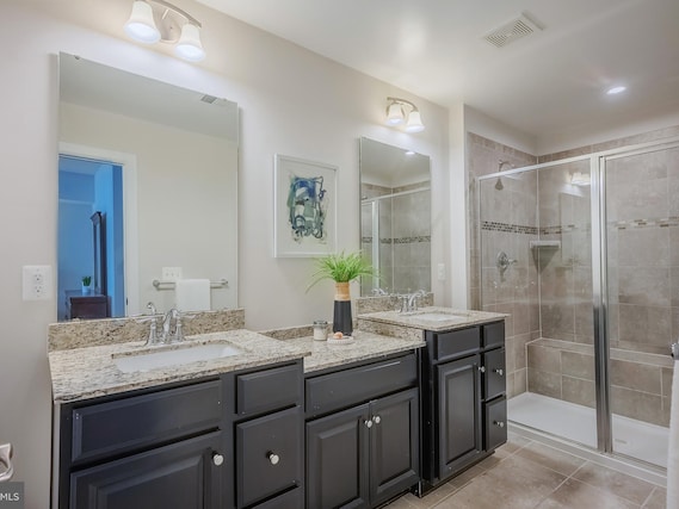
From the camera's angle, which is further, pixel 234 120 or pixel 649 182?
pixel 649 182

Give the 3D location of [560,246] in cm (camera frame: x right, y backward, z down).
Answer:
(185, -334, -7)

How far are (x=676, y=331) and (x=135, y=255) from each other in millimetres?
3548

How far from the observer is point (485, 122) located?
3.26 metres

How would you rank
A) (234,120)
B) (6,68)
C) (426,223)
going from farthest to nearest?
(426,223) → (234,120) → (6,68)

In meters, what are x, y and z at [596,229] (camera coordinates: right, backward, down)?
(1.69, -2.63, -0.16)

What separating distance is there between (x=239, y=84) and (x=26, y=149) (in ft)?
3.25

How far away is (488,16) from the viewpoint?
6.51 ft

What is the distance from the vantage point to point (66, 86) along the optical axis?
1.49 metres

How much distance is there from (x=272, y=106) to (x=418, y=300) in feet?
5.33

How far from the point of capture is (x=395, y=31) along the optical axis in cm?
209

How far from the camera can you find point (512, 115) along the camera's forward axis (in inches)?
128

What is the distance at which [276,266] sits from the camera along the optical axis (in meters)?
2.10

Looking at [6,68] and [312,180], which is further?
[312,180]

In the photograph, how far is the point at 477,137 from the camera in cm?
319

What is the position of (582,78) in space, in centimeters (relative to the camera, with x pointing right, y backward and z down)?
(161, -264, -117)

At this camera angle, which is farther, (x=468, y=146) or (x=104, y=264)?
(x=468, y=146)

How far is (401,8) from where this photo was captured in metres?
1.90

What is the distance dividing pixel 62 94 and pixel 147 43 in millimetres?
424

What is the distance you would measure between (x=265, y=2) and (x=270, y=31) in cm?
23

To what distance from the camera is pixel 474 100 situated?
299 cm

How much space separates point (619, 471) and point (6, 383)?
10.2ft

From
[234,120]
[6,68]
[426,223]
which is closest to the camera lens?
[6,68]
